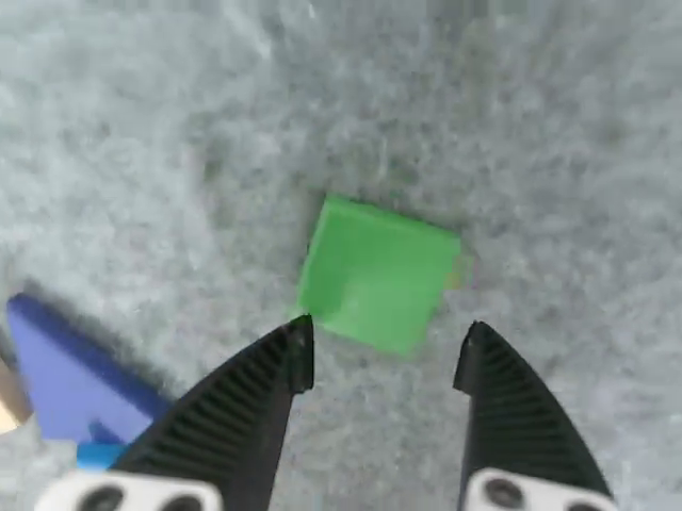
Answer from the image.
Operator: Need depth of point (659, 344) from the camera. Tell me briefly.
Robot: 13.4 cm from the camera.
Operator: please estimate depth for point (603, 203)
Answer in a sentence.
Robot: It's 12.0 cm away.
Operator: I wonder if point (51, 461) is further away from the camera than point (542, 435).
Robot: Yep.
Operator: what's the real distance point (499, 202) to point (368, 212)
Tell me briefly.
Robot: Just about 3.3 cm.
